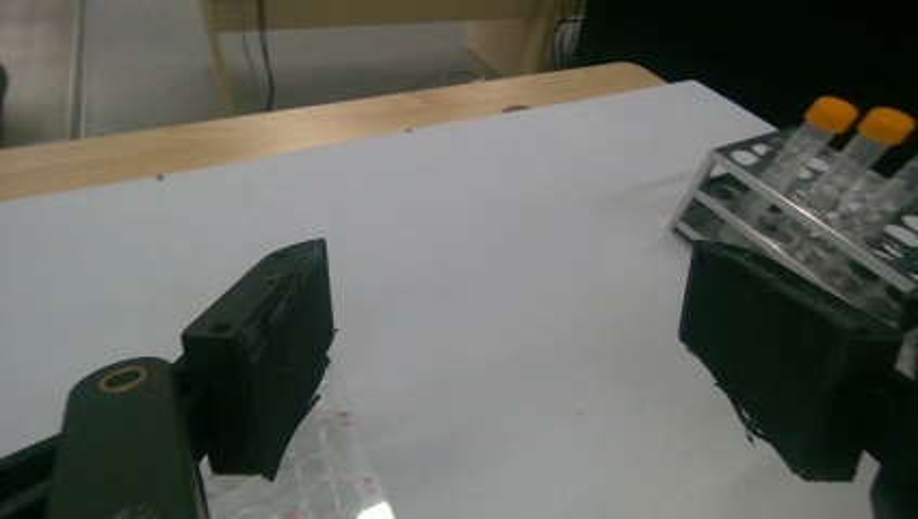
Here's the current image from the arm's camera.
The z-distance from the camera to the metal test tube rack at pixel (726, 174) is 35 centimeters.
